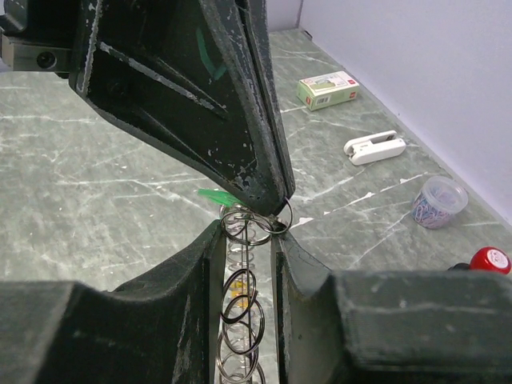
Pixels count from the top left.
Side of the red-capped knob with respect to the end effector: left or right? right
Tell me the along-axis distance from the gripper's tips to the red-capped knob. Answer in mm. 83
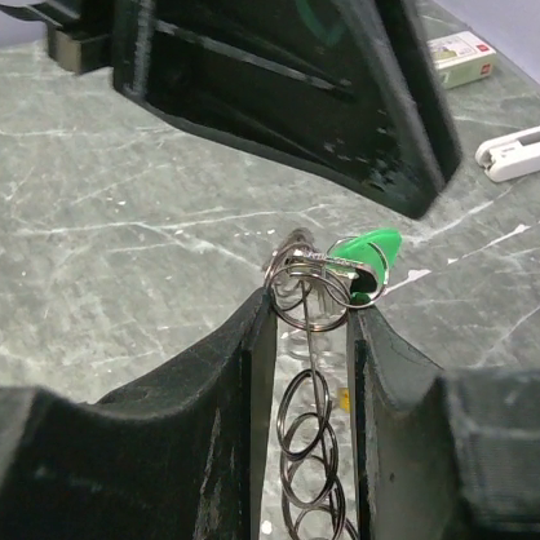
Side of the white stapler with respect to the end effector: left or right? right
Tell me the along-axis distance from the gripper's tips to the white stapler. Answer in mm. 308
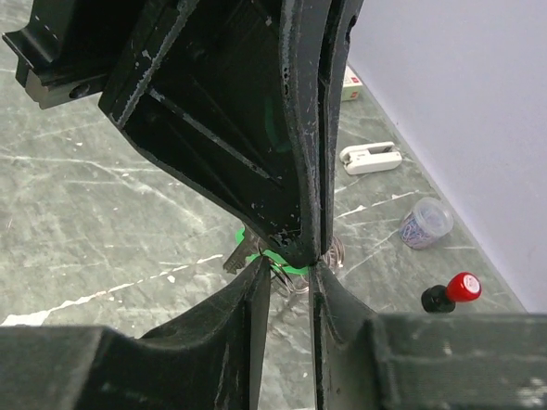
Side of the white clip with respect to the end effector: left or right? right
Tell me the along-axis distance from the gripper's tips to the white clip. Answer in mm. 347
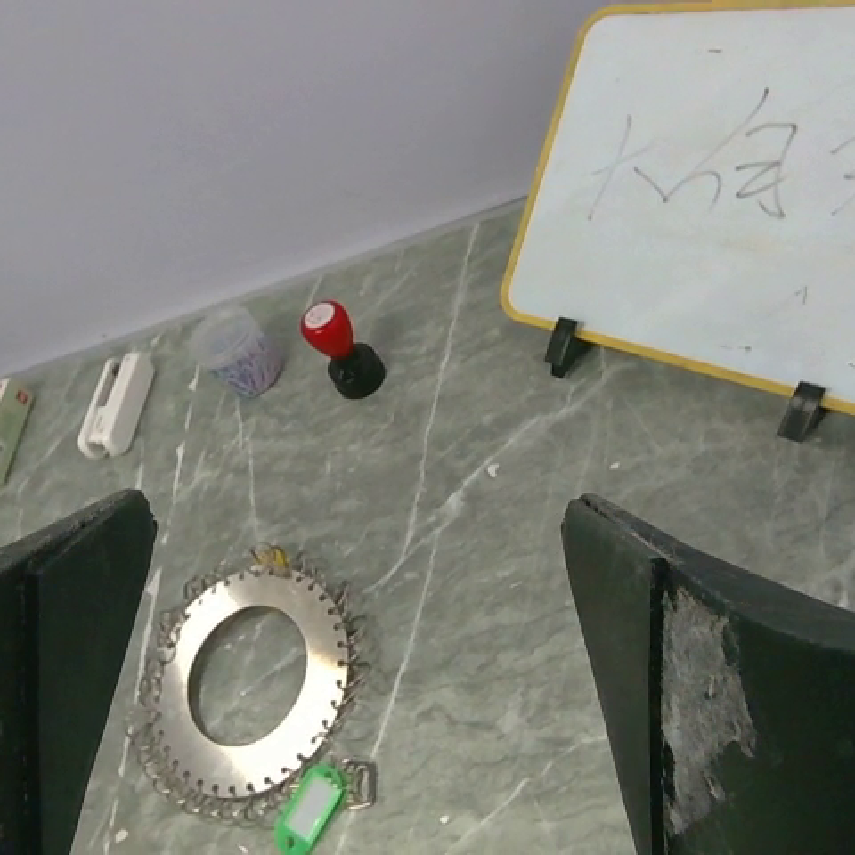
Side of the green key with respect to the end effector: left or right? left
